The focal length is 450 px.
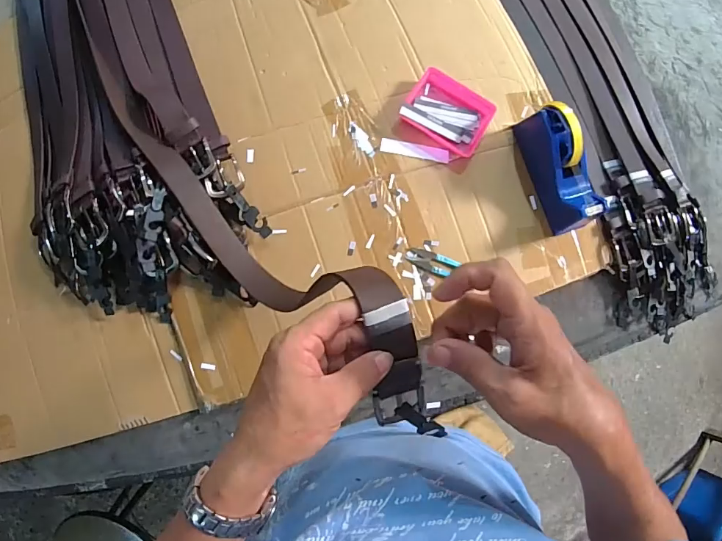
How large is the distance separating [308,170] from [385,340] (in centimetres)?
29.9

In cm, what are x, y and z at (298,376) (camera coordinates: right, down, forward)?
(-3.9, 6.5, 27.3)

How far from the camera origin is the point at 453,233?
0.55 meters

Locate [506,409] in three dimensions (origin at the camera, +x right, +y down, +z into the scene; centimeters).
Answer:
(8.6, 8.1, 24.7)

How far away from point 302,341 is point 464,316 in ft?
0.34

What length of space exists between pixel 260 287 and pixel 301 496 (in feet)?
0.80

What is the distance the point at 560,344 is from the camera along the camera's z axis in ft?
0.81

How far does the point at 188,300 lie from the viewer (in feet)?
1.73

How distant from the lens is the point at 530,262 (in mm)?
557

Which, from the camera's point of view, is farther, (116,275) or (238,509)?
(116,275)

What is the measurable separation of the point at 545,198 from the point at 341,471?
1.368 feet

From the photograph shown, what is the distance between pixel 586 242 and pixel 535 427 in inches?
15.82

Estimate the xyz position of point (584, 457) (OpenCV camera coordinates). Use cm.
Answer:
(14.6, 11.9, 24.9)

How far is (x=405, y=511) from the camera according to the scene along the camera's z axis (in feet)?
0.98

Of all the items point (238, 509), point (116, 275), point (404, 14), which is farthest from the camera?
point (404, 14)

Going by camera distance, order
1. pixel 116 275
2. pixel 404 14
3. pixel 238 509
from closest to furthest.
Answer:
pixel 238 509 < pixel 116 275 < pixel 404 14

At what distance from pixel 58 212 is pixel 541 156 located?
60.6cm

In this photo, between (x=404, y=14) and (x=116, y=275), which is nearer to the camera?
(x=116, y=275)

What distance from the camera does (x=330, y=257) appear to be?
1.773ft

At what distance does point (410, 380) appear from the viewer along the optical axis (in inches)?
13.68

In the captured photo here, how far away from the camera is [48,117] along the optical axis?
51.3 centimetres

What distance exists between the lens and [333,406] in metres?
0.27
